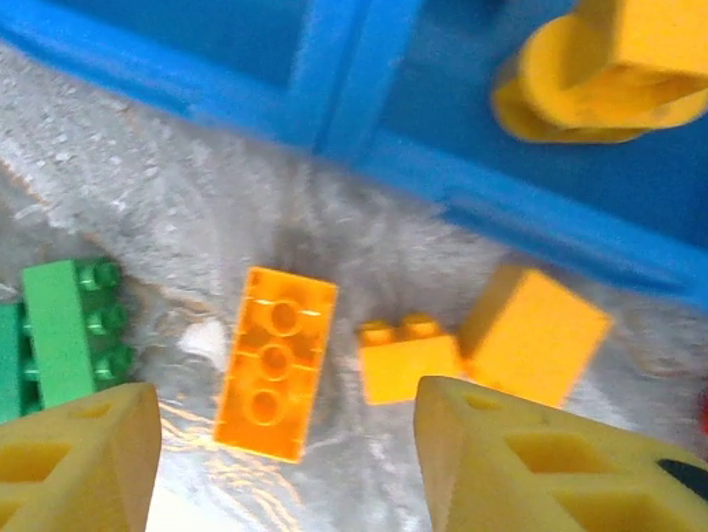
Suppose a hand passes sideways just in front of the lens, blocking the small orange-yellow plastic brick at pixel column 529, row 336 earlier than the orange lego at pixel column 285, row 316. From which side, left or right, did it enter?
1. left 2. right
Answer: 2
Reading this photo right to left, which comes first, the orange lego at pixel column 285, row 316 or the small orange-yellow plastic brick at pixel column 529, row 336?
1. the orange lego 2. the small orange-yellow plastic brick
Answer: 2
